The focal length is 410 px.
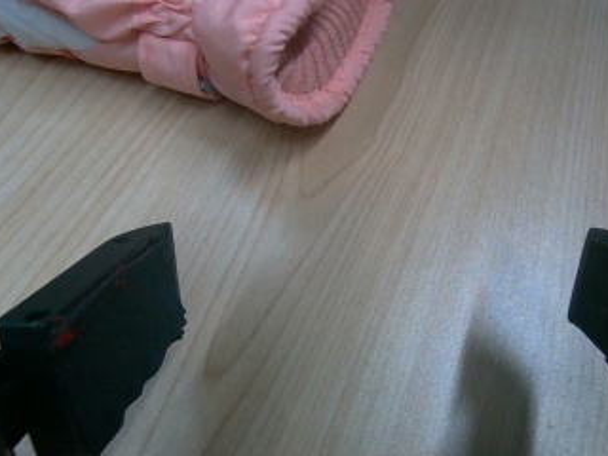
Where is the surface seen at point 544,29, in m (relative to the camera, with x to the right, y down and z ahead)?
(0.105, -0.087, 0.171)

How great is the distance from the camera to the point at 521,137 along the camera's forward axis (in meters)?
0.140

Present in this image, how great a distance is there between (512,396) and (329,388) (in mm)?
45

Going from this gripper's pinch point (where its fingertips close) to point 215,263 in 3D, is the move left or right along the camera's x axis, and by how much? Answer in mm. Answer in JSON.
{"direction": "left", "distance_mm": 44}

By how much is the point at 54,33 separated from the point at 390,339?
15.0cm

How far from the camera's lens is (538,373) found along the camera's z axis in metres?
0.100

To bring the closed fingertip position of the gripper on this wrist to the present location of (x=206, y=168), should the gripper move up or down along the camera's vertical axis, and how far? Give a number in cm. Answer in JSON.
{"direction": "up", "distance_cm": 2.6}

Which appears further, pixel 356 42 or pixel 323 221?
pixel 356 42

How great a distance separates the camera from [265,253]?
119 mm

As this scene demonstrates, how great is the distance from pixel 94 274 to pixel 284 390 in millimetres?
54

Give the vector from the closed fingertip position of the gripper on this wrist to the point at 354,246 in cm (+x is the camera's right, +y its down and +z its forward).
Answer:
(-0.4, -0.1, 0.9)

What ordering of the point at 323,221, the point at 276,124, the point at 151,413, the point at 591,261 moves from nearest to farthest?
the point at 591,261 → the point at 151,413 → the point at 323,221 → the point at 276,124

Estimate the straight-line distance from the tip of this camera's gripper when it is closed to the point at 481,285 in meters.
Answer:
0.033

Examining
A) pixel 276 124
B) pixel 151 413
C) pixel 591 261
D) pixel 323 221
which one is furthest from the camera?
pixel 276 124

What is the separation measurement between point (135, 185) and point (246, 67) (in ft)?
0.173

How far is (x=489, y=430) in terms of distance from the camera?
3.71 inches

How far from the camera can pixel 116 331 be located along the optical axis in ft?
0.224

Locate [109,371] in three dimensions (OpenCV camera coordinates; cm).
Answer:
(-3.0, 2.3, 6.7)

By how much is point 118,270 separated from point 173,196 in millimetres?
64

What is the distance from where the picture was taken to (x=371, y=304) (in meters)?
0.111

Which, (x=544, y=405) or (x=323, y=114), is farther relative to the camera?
(x=323, y=114)

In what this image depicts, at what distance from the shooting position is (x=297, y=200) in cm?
12.8

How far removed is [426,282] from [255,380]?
0.053 m

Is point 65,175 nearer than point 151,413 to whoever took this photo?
No

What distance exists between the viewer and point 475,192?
0.128 metres

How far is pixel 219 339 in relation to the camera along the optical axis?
0.108 meters

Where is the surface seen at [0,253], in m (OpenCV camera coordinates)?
(-0.086, 0.007, 0.123)
